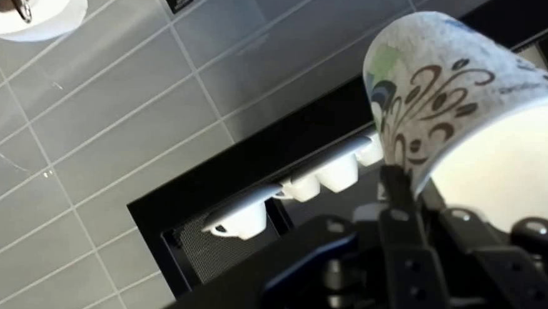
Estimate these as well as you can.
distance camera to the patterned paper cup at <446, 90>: 15.1 centimeters
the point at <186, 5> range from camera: 77.6 centimeters
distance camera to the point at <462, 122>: 13.7 centimeters
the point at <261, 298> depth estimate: 9.5 centimeters
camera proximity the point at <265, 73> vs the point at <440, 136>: The point at <440, 136>
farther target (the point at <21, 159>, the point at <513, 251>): The point at <21, 159>
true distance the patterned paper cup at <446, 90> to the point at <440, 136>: 2.0 centimeters
